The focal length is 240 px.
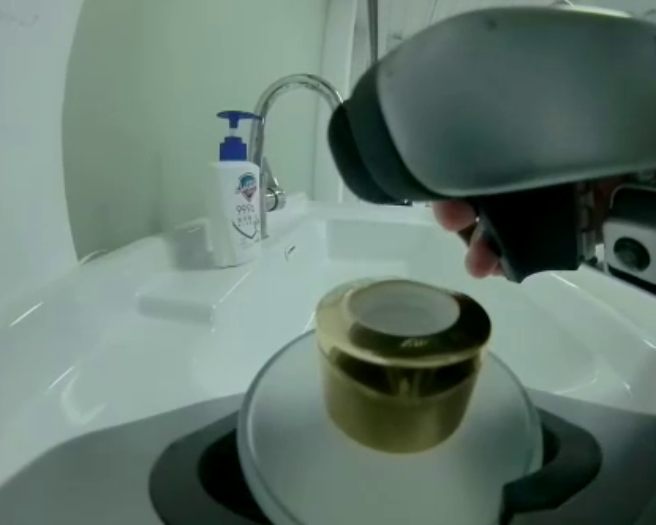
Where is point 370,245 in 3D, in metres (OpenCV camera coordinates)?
(0.119, -0.048, 0.666)

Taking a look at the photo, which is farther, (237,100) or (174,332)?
(237,100)

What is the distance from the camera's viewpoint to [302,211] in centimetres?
71.0

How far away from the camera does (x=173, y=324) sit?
0.640 feet

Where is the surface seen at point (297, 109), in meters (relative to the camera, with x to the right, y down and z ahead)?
(-0.176, -0.760, 1.112)

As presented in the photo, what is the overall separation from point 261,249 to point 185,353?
0.639 feet

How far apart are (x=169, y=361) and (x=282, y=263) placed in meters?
0.23

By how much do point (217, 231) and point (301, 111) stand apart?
1.19 metres

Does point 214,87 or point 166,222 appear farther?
point 214,87

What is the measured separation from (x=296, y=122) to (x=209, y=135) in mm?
722

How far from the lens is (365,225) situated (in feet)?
2.17

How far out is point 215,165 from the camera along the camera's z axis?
24.1 cm

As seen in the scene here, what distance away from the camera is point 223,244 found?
26.6 centimetres

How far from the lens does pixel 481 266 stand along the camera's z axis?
0.283 feet

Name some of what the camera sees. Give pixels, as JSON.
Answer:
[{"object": "white bottle", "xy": [394, 464]}, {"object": "gold cap", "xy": [403, 361]}]

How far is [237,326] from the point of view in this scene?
231mm

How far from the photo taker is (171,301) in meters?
0.21

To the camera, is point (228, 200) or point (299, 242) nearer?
point (228, 200)
